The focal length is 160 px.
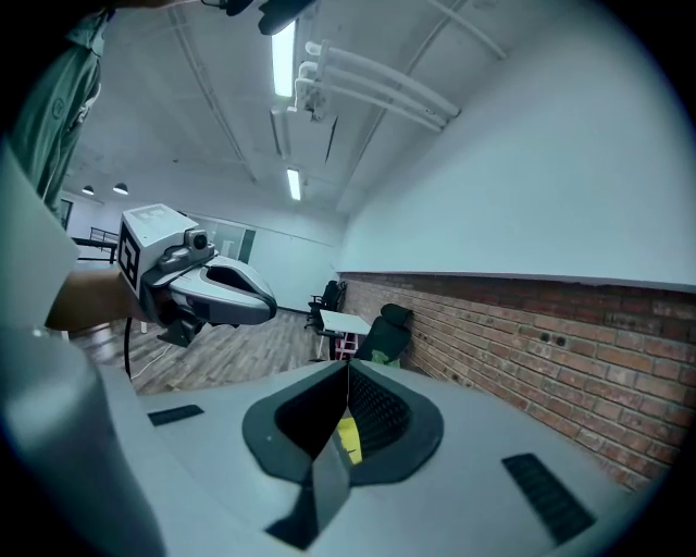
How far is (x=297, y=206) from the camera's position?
4.20m

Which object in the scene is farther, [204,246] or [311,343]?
[311,343]

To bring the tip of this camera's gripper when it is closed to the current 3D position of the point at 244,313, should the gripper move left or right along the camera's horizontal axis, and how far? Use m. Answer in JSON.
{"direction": "left", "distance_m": 0.093}

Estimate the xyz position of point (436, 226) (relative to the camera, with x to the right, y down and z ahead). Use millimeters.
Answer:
(583, -378, 1032)

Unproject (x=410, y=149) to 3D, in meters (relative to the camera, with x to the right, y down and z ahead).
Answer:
(0.695, -1.575, 1.588)

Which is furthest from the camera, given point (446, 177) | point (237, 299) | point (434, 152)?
point (434, 152)

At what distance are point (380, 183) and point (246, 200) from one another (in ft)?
12.13

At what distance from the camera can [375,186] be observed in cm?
263.3

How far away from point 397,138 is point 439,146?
2.869 feet

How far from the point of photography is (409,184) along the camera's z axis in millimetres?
1494

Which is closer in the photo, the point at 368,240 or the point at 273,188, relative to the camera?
the point at 368,240

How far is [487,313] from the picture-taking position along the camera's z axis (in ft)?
2.28

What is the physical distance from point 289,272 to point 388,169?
11.178 feet

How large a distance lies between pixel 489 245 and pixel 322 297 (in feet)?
12.56

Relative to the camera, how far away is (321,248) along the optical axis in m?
4.44

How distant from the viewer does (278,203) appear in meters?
4.06

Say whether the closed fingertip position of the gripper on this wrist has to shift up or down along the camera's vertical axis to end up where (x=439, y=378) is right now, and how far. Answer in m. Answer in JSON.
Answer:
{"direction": "down", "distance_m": 0.551}

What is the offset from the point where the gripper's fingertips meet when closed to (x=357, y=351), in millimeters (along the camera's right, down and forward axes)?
(54, 618, 1381)

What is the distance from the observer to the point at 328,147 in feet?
5.63

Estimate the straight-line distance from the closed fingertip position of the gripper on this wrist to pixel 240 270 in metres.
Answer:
0.15

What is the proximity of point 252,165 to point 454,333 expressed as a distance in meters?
4.70

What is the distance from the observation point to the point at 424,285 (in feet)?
4.08

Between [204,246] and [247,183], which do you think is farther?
[247,183]

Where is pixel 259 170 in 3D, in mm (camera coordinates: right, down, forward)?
(-2232, -2674, 3191)

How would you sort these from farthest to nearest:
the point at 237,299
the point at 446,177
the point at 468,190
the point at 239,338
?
the point at 239,338
the point at 446,177
the point at 468,190
the point at 237,299

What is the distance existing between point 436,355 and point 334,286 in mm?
3327

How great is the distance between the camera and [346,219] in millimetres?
4545
